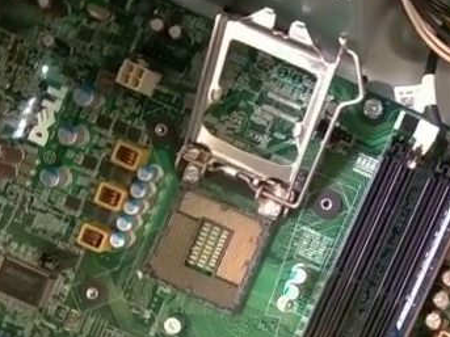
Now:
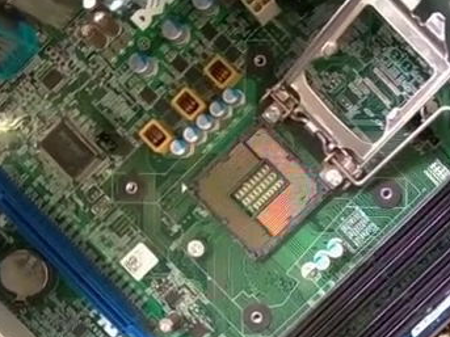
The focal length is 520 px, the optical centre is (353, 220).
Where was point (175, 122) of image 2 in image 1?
[107, 218]
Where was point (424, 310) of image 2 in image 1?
[403, 298]
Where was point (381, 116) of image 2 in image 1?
[291, 134]
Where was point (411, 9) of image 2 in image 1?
[271, 28]
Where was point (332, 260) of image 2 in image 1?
[300, 286]
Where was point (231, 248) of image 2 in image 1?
[205, 312]
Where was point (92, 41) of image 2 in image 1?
[1, 174]
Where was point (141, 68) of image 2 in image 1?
[54, 181]
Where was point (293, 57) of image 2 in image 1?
[189, 113]
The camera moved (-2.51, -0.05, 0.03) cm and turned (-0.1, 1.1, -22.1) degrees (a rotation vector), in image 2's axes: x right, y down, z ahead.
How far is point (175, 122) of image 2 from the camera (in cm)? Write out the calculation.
Same point in image 1: (107, 218)
Lens distortion: small
Without the rotation = (107, 218) rotated by (0.1, -1.1, 22.1) degrees = (114, 122)
Parallax in x = 114 - 175 = -61 px
Pixels from centre = 114 - 353 = -239 px
Depth = (focal length * move right - pixels from centre * move ahead) / parallax = (520 * (-2.51) - (-239) * 0.03) / (-61) = (-1305.2 - (-7.17)) / (-61) = -1298.03 / (-61) = 21.3 cm
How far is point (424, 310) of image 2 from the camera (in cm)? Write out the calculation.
Same point in image 1: (403, 298)
Lens distortion: small
Without the rotation = (403, 298) rotated by (0.1, -1.1, 22.1) degrees = (360, 308)
Parallax in x = 360 - 424 = -64 px
Pixels from centre = 360 - 353 = 7 px
Depth = (focal length * move right - pixels from centre * move ahead) / parallax = (520 * (-2.51) - 7 * 0.03) / (-64) = (-1305.2 - 0.21) / (-64) = -1305.41 / (-64) = 20.4 cm
